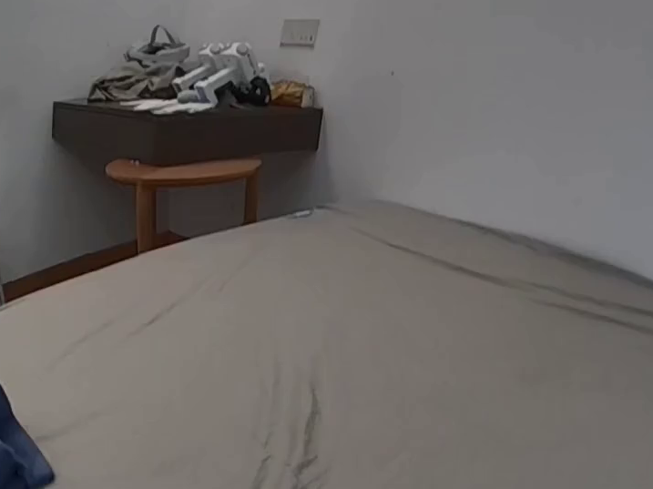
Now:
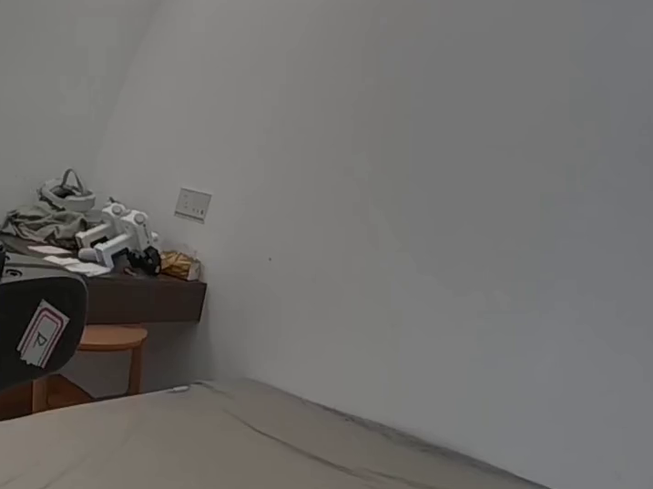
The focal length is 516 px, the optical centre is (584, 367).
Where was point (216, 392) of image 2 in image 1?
[341, 214]
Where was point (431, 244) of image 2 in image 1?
[577, 41]
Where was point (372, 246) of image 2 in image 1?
[510, 47]
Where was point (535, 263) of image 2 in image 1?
out of view
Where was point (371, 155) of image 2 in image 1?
out of view
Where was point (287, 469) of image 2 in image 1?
[429, 281]
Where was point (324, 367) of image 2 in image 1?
[460, 180]
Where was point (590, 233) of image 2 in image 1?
out of view
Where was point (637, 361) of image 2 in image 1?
out of view
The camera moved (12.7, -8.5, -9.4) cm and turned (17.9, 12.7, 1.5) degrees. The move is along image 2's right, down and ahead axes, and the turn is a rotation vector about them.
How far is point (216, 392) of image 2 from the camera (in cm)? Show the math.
Same point in image 1: (341, 214)
Lens distortion: too large to triangulate
Depth ≈ 123.3 cm
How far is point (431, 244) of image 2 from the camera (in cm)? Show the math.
Same point in image 1: (577, 41)
Lens distortion: too large to triangulate
Depth ≈ 140.8 cm
